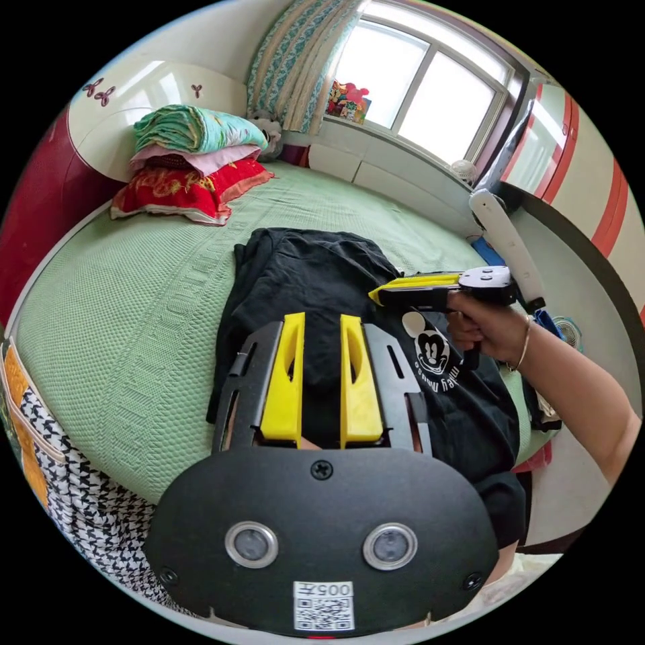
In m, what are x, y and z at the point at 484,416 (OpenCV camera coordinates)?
(0.340, 0.191, 0.289)

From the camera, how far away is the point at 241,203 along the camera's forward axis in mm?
543

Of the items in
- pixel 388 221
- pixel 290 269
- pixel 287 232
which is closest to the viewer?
pixel 290 269

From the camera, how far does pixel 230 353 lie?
0.196 meters

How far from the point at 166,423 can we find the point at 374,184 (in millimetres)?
1884

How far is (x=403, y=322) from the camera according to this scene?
358 mm

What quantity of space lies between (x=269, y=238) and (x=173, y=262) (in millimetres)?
207

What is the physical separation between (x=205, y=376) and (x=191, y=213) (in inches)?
18.55

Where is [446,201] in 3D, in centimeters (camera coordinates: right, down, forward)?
(115.6, -119.0, 134.4)

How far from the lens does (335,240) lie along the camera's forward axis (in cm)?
42.5

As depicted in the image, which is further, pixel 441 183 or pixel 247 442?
pixel 441 183

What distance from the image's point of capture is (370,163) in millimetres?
1203

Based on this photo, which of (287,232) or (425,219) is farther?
(425,219)

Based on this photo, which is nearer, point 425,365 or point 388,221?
point 425,365

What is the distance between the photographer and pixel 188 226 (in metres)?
0.389

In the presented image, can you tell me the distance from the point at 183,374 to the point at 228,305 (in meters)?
0.117

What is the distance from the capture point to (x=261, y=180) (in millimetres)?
717

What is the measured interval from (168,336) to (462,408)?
542 millimetres

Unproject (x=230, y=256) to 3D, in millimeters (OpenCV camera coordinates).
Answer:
(-199, -148, 351)

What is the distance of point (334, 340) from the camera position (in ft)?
0.870

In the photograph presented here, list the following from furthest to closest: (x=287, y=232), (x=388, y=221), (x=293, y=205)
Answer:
1. (x=388, y=221)
2. (x=293, y=205)
3. (x=287, y=232)

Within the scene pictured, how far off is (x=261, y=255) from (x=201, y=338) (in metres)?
0.170

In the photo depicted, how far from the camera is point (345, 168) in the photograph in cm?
124.7
